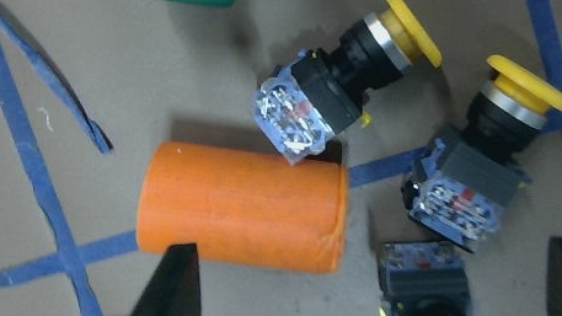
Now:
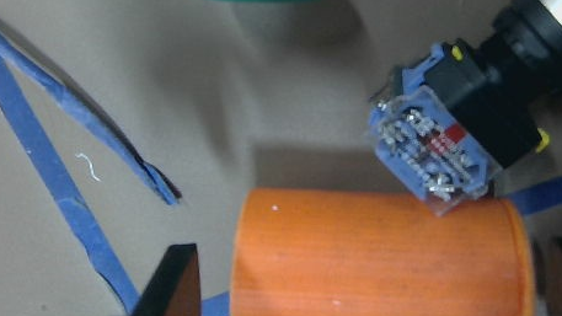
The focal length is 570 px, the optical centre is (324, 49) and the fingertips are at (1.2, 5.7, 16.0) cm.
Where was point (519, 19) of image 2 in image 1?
[354, 36]
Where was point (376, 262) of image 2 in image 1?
[243, 189]
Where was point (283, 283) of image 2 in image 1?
[176, 198]
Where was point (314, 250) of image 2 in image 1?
[201, 177]
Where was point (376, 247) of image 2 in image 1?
[245, 180]
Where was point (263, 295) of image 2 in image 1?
[161, 207]
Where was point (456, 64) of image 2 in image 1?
[312, 61]
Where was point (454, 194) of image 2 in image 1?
[303, 150]
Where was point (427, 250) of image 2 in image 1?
[279, 184]
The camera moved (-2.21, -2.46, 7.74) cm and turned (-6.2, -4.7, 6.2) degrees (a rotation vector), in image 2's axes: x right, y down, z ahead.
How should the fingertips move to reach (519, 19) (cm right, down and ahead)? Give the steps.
In image 1: (354, 36)
Lens distortion: small
Corrected for the turn = (354, 36) rotated by (6.2, 4.7, -6.2) degrees = (397, -32)
Shift in x = 397 − 519 = -122 px
Pixels from centre = 397 − 324 = 73 px
Depth = (focal length × move right − pixels from centre × move ahead) / shift = (570 × (-2.21) − 73 × 7.74) / (-122) = (-1259.7 − 565.02) / (-122) = -1824.72 / (-122) = 15.0 cm
Right of the camera = (x − centre x) × depth / focal length = (519 − 324) × 15.0 / 570 = 5.1 cm
Down from the camera = (y − centre y) × depth / focal length = (19 − 49) × 15.0 / 570 = -0.8 cm
From the fingertips = (right, down, depth) − fingertips = (5.1, -0.8, 15.0) − (1.2, 5.7, 16.0) = (3.9, -6.5, -1.0) cm
Would the fingertips close on that exact spot? no
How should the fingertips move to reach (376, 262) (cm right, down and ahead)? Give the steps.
In image 1: (243, 189)
Lens distortion: small
Corrected for the turn = (243, 189) rotated by (6.2, 4.7, -6.2) degrees = (303, 130)
Shift in y = 130 − 262 = -132 px
Pixels from centre = 130 − 49 = 81 px
Depth = (focal length × move down − pixels from centre × move ahead) / shift = (570 × (-2.46) − 81 × 7.74) / (-132) = (-1402.2 − 626.94) / (-132) = -2029.14 / (-132) = 15.4 cm
Right of the camera = (x − centre x) × depth / focal length = (376 − 324) × 15.4 / 570 = 1.4 cm
Down from the camera = (y − centre y) × depth / focal length = (262 − 49) × 15.4 / 570 = 5.8 cm
From the fingertips = (right, down, depth) − fingertips = (1.4, 5.8, 15.4) − (1.2, 5.7, 16.0) = (0.2, 0.1, -0.6) cm
Would the fingertips close on that exact spot? yes
